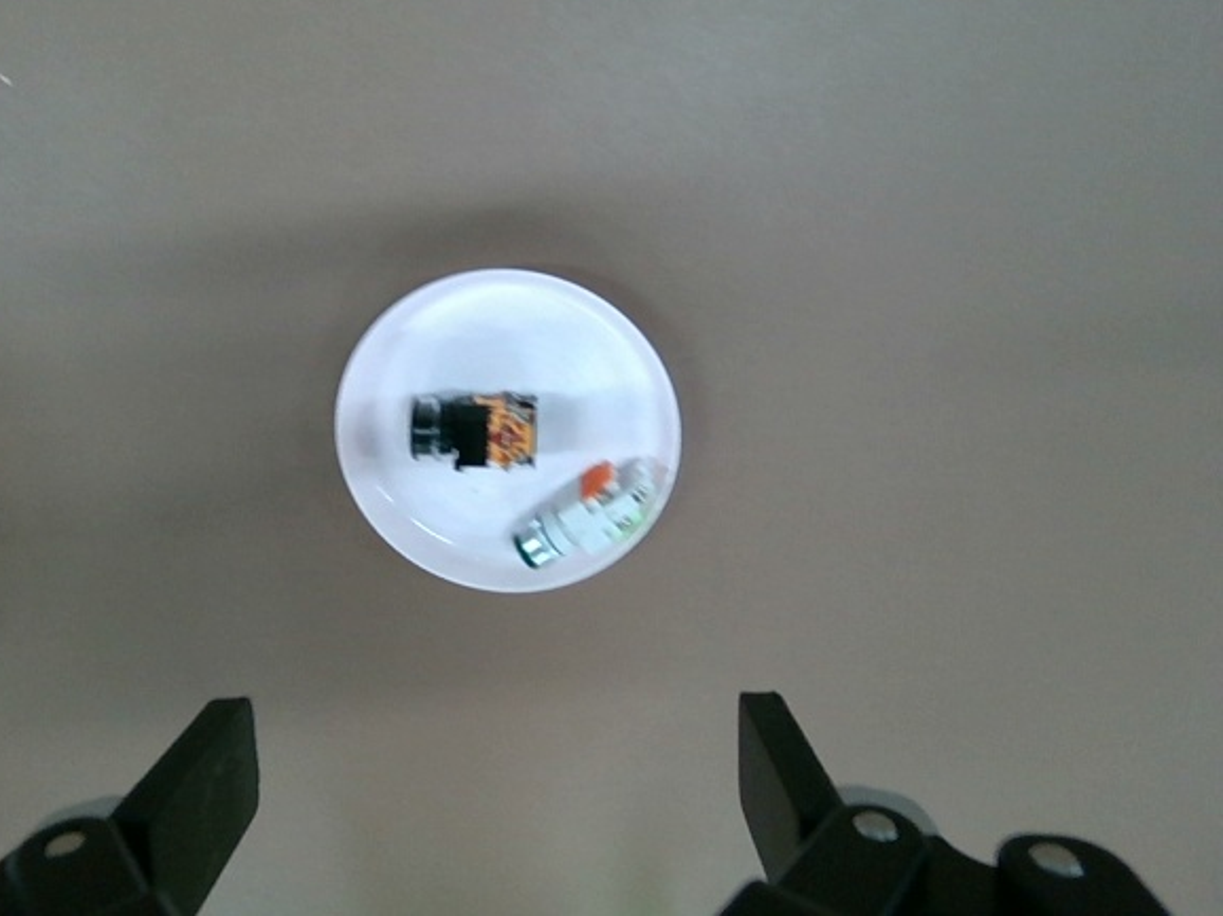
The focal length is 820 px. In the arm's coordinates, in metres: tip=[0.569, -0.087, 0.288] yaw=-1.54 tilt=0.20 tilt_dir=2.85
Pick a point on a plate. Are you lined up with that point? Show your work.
Plate: pixel (477, 333)
Going straight down, the gripper lands at: (558, 360)
Gap right in the image ~ -0.044 m
Gap up in the image ~ 0.015 m
Image right, in the arm's axes = (cos(yaw), sin(yaw)) = (cos(-1.54), sin(-1.54)) = (0.031, -1.000)
Image up, in the arm's axes = (-sin(yaw), cos(yaw)) = (1.000, 0.031)
Move = gap right * image right + gap up * image up = -0.044 * (0.031, -1.000) + 0.015 * (1.000, 0.031) = (0.014, 0.044) m
New position = tip + move = (0.569, -0.087) + (0.014, 0.044) = (0.583, -0.043) m
Distance to move = sqrt(0.014**2 + 0.044**2) = 0.046 m
Lined up (within 0.02 m)? 0.046 >= 0.02, so no
